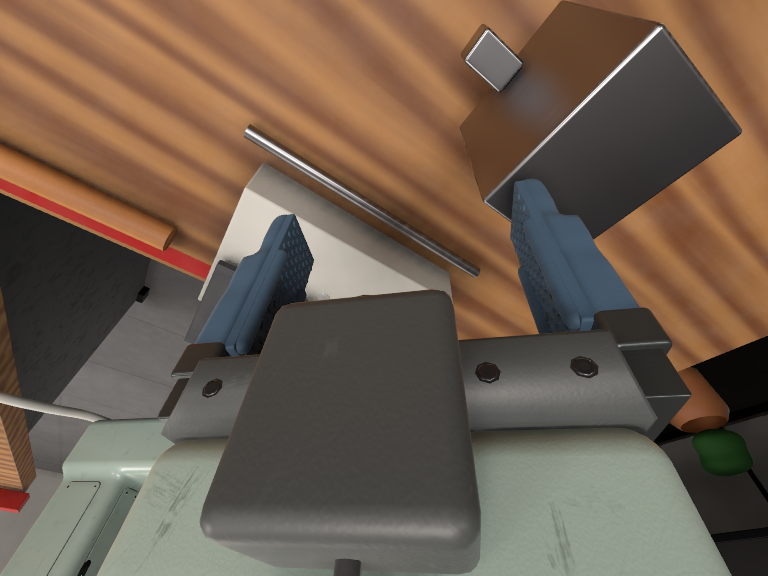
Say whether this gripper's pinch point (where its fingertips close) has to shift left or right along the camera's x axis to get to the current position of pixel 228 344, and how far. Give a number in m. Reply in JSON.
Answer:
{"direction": "left", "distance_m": 0.055}

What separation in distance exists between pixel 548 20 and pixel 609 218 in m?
0.115

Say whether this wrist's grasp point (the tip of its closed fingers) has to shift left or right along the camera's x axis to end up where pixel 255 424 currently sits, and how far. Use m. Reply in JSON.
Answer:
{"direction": "left", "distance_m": 0.026}

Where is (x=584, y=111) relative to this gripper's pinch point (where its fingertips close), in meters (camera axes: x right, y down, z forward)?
(0.067, -0.038, -0.028)

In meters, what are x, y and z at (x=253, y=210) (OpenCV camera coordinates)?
(-0.108, -0.064, 0.281)

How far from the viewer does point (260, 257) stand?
13.0 centimetres

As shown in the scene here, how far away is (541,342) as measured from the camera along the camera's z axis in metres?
0.070

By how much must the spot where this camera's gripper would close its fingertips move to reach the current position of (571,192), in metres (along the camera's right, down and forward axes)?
(0.074, -0.013, -0.005)

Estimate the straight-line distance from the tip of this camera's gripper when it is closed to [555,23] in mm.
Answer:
134

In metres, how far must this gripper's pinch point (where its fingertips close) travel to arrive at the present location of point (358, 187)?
0.177

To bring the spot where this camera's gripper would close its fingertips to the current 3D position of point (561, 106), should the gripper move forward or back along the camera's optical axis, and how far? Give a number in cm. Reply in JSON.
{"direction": "back", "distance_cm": 2.0}

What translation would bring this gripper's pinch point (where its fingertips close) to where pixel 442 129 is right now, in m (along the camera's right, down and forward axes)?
(0.039, -0.101, 0.122)

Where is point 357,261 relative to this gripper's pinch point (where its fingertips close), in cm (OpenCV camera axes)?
(-3.3, 0.4, 15.8)

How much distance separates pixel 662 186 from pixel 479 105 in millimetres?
114

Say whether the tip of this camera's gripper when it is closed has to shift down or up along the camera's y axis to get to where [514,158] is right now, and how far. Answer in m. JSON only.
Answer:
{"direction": "up", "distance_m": 0.028}

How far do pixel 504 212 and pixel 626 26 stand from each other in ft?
0.251

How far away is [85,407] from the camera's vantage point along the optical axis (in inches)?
93.89

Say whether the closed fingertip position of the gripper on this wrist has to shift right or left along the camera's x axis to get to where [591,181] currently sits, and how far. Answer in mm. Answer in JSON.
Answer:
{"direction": "right", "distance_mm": 81}

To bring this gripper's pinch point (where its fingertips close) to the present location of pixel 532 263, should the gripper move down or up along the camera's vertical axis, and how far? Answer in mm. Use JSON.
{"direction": "down", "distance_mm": 20}

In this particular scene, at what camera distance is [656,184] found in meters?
0.146
